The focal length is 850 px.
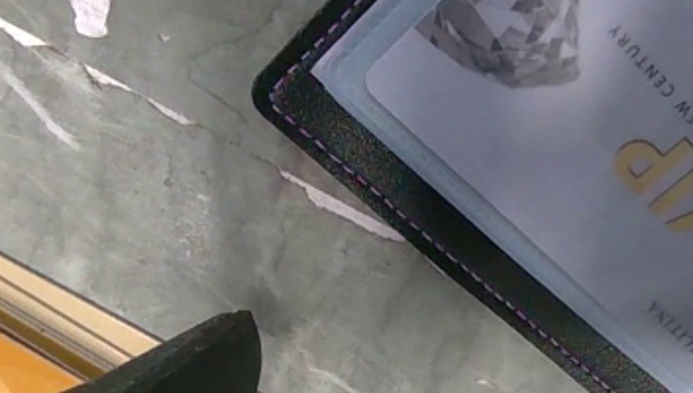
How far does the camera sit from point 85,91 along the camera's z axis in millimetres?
148

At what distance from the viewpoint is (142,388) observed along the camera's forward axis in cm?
11.2

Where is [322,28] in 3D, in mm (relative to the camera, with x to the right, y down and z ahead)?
(-3, -26, 134)

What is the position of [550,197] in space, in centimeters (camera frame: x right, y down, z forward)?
(3.3, 0.0, 13.3)

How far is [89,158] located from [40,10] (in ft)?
0.08

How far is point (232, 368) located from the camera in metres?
0.14

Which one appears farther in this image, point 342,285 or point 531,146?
point 342,285

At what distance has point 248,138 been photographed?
0.15 m

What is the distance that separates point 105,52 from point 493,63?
62 millimetres

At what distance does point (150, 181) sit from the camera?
0.15m

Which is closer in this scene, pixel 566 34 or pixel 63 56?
pixel 566 34

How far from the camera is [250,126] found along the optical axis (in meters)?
0.15

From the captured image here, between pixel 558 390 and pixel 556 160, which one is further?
pixel 558 390

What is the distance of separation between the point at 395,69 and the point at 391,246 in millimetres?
37

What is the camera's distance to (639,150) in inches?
5.02

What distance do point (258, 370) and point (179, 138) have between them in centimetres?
4.2

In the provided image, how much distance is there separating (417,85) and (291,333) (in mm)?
58

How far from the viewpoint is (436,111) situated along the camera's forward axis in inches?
5.10

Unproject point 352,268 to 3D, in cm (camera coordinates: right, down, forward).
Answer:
(0.2, 1.3, 15.6)

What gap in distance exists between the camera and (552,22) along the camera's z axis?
0.399 feet

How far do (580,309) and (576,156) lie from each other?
0.105 ft
